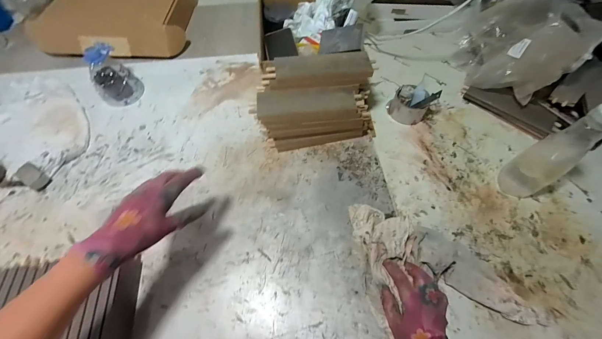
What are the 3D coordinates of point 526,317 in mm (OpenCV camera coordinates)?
(370, 243, 433)

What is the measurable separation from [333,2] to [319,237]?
596mm

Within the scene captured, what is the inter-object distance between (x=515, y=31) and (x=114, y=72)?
1.054 meters

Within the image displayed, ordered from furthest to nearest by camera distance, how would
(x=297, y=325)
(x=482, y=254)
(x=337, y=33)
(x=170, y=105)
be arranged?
(x=170, y=105), (x=337, y=33), (x=482, y=254), (x=297, y=325)

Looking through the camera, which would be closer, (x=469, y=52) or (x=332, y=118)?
(x=332, y=118)

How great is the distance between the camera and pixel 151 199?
0.346m

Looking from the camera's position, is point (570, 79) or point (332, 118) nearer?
point (332, 118)

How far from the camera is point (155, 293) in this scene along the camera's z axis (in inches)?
18.26

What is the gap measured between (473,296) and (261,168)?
468 mm

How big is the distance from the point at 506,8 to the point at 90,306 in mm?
1050

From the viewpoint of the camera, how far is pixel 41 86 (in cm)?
66.2

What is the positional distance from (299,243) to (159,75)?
62.7 centimetres

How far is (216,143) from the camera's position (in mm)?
638

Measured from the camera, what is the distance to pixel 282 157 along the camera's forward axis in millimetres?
609

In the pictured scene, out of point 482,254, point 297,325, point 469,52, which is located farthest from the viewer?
point 469,52

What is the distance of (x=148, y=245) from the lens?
0.333m

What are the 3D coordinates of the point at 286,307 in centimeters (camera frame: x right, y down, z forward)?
(-2.6, 23.6, 45.3)

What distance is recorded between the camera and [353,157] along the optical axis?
24.15 inches

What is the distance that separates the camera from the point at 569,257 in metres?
0.509

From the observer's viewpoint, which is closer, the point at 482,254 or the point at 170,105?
the point at 482,254

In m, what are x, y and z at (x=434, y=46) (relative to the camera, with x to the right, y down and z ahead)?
(0.433, -0.399, 0.857)

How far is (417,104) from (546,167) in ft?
0.949

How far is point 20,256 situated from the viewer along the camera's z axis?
1.680ft
